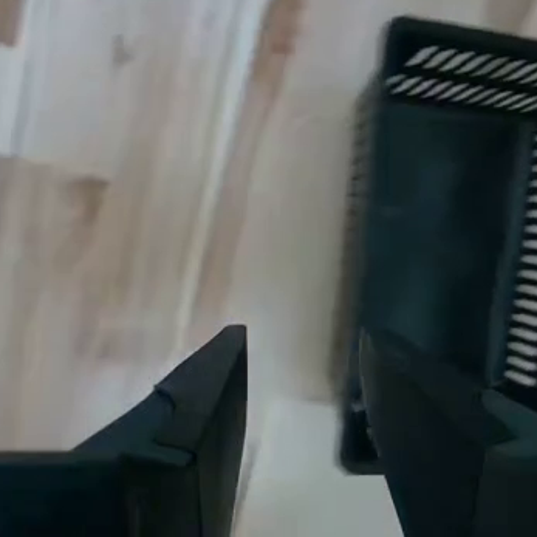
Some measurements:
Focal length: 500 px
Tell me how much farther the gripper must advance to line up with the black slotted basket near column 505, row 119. Roughly 0.139m
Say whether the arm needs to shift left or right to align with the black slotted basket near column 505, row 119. Right
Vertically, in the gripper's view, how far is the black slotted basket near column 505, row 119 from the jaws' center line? 0.039m up
